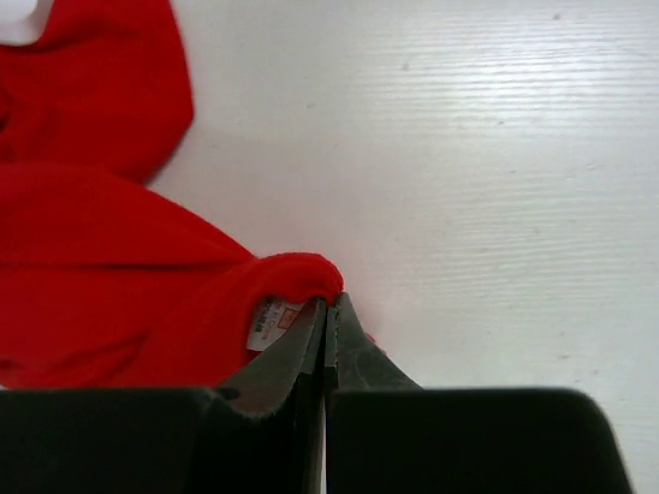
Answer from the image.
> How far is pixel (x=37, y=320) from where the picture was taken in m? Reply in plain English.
It's roughly 0.272 meters from the lens.
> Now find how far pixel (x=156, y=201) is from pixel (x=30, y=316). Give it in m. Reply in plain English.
Just about 0.096 meters.
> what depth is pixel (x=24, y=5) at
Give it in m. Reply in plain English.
Approximately 0.289 meters.
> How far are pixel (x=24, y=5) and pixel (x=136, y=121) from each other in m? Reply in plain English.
It comes to 0.095 meters.
